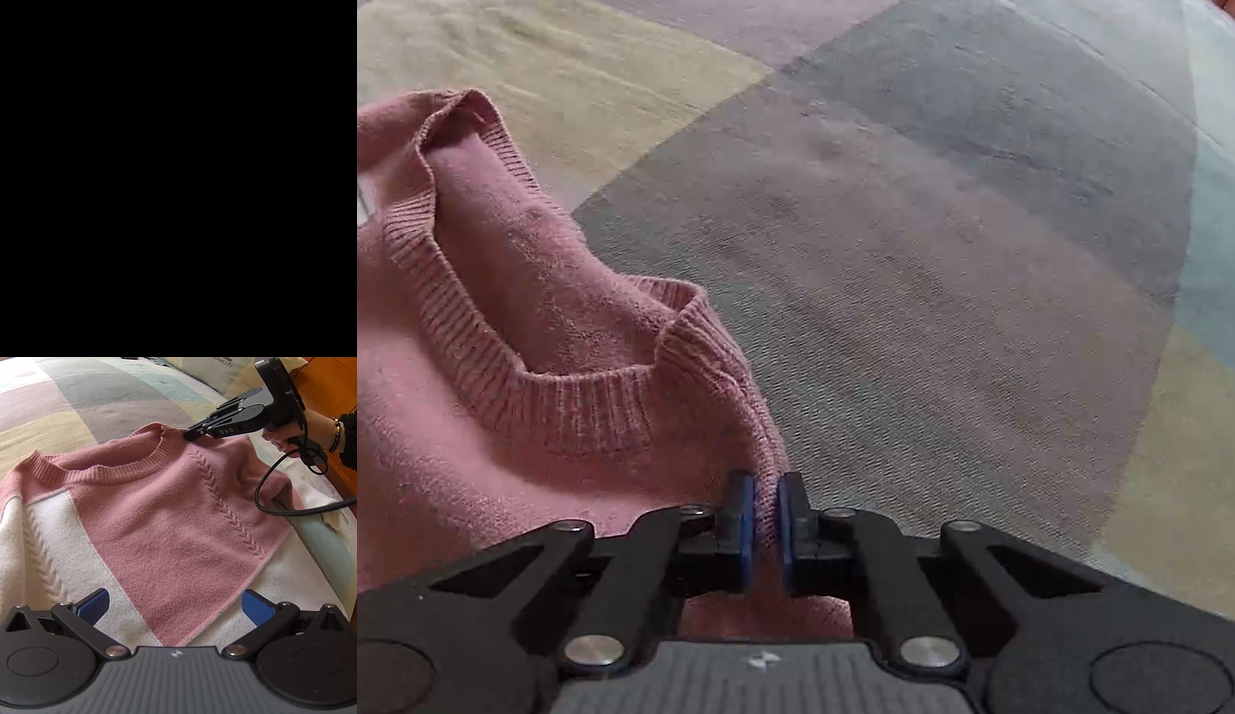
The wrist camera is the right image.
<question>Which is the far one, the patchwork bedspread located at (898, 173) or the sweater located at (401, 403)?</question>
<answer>the patchwork bedspread</answer>
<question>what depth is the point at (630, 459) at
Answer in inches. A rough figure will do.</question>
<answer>6in</answer>
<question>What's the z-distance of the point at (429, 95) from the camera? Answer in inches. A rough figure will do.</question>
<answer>9in</answer>
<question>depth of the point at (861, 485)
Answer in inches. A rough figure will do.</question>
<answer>7in</answer>
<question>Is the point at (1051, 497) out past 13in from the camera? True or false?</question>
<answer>false</answer>
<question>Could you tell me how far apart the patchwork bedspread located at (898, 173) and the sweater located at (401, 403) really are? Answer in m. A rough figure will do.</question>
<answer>0.22m</answer>
